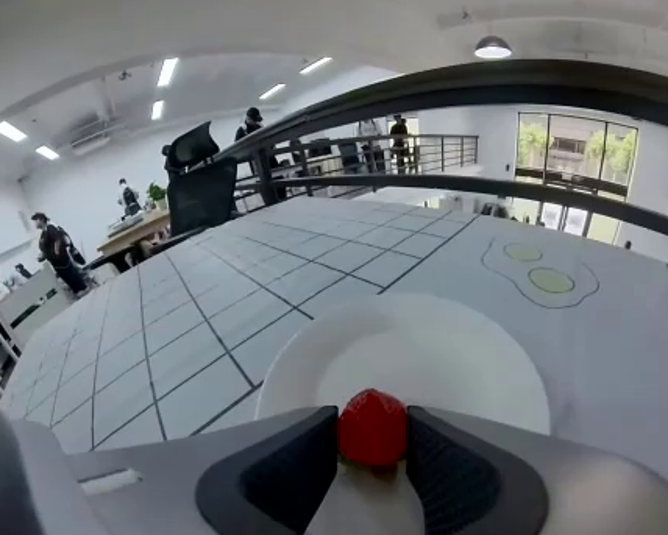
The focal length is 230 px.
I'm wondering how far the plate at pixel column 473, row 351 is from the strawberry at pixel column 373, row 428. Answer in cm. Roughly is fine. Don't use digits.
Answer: Seven centimetres.
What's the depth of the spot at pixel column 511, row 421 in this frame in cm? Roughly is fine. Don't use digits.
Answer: Eight centimetres.
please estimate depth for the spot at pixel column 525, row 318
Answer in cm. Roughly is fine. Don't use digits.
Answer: Fourteen centimetres.
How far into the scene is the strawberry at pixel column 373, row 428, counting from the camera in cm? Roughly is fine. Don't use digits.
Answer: Nine centimetres.
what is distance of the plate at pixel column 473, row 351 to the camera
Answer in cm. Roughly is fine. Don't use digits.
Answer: Eleven centimetres.
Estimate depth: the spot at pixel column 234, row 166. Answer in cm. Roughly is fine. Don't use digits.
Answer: One hundred four centimetres.
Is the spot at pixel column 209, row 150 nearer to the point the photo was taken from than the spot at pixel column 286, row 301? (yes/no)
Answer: No.
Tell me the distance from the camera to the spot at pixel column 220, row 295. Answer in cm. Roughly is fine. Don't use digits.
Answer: Twenty-six centimetres.
